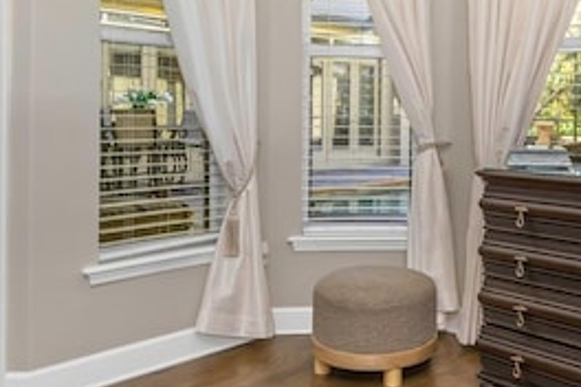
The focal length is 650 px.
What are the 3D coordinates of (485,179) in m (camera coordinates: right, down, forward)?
(0.84, -0.06, 2.72)

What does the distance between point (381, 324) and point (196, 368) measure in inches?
38.1

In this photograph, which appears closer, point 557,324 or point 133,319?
point 557,324

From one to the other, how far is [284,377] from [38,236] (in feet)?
3.95

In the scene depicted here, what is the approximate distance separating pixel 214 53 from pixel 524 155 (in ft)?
5.13

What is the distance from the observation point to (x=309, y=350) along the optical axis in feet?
11.3

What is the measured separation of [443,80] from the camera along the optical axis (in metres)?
3.42

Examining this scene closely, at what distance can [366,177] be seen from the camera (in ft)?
12.0

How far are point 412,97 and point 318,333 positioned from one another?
4.08 feet

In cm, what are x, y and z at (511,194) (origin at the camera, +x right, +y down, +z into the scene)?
(91, 1, 260)

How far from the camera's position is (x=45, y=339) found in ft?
10.2

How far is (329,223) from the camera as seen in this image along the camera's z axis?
3.72 m

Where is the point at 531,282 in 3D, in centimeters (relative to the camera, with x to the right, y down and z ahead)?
(97, 37, 255)

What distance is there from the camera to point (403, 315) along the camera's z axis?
290cm

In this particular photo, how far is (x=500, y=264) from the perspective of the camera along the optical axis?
268 centimetres

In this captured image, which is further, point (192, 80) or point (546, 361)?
point (192, 80)

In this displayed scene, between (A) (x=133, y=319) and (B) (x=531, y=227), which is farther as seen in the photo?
(A) (x=133, y=319)

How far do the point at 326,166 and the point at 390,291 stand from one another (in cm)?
99

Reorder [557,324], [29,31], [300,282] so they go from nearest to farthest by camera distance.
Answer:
[557,324] < [29,31] < [300,282]

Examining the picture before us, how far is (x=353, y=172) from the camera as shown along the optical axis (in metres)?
3.68

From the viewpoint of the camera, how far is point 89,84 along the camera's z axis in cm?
306

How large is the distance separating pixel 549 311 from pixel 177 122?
1.99 metres

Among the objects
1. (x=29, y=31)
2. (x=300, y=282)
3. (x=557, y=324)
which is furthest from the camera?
(x=300, y=282)
